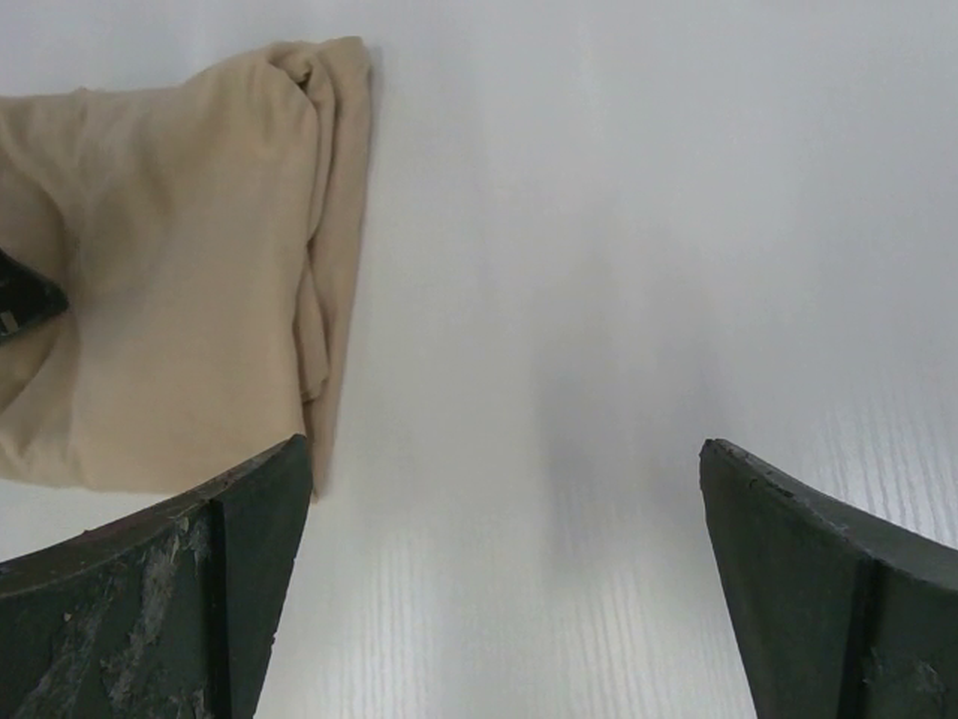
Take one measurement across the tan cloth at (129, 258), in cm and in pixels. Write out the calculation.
Physical size ~ 21.1 cm
Edge pixels: (108, 489), (146, 90)
Size in pixels = sqrt((146 - 108)**2 + (489 - 90)**2) = 401 px
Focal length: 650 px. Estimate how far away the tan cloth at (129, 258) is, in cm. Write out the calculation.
Depth = focal length * physical size / size in pixels = 650 * 21.1 / 401 = 34.2 cm
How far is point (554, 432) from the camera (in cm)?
26.8
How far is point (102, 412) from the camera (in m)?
0.306
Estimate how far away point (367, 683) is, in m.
0.273
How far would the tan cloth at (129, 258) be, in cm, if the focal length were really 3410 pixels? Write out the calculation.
Depth = focal length * physical size / size in pixels = 3410 * 21.1 / 401 = 179.4 cm
